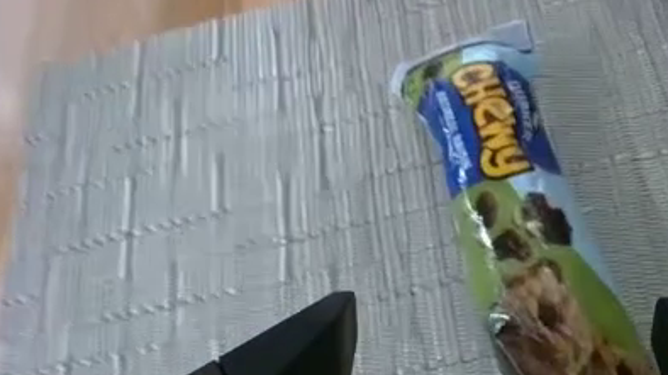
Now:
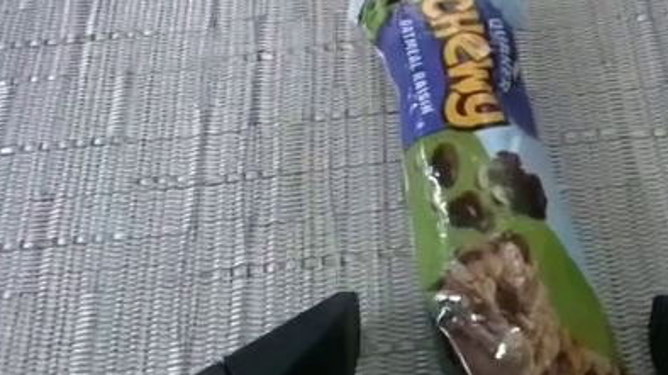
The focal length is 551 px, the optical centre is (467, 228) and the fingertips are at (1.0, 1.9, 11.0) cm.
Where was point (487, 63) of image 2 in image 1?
[511, 121]
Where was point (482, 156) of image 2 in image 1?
[515, 199]
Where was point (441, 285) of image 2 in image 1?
[494, 306]
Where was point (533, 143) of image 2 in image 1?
[556, 179]
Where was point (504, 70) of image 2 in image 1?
[525, 123]
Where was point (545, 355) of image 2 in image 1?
[581, 355]
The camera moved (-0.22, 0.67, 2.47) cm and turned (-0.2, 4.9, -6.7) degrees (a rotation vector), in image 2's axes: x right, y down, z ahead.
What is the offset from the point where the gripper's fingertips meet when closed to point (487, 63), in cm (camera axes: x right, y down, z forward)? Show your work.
Match in image 1: (511, 121)
Lens distortion: small
Without the rotation = (511, 121) rotated by (0.2, -4.9, 6.7) degrees = (476, 123)
Parallax in y = 123 - 63 = 60 px
Pixels from centre = 123 - 228 = -105 px
Depth = (focal length × move down - pixels from centre × move ahead) / parallax = (551 × 0.67 - (-105) × 2.47) / 60 = (369.17 - (-259.35)) / 60 = 628.52 / 60 = 10.5 cm
Right of the camera = (x - centre x) × depth / focal length = (487 - 467) × 10.5 / 551 = 0.4 cm
Down from the camera = (y - centre y) × depth / focal length = (63 - 228) × 10.5 / 551 = -3.1 cm
Offset = (right, down, depth) - fingertips = (0.4, -3.1, 10.5) - (1.0, 1.9, 11.0) = (-0.6, -5.0, -0.5) cm
Between the fingers? no
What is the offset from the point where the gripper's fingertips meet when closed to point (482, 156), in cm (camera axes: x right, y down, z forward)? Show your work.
Match in image 1: (515, 199)
Lens distortion: small
Without the rotation = (515, 199) rotated by (0.2, -4.9, 6.7) degrees = (471, 200)
Parallax in y = 200 - 156 = 44 px
Pixels from centre = 200 - 228 = -28 px
Depth = (focal length × move down - pixels from centre × move ahead) / parallax = (551 × 0.67 - (-28) × 2.47) / 44 = (369.17 - (-69.16)) / 44 = 438.33 / 44 = 10.0 cm
Right of the camera = (x - centre x) × depth / focal length = (482 - 467) × 10.0 / 551 = 0.3 cm
Down from the camera = (y - centre y) × depth / focal length = (156 - 228) × 10.0 / 551 = -1.3 cm
Offset = (right, down, depth) - fingertips = (0.3, -1.3, 10.0) - (1.0, 1.9, 11.0) = (-0.7, -3.2, -1.0) cm
Between the fingers? no
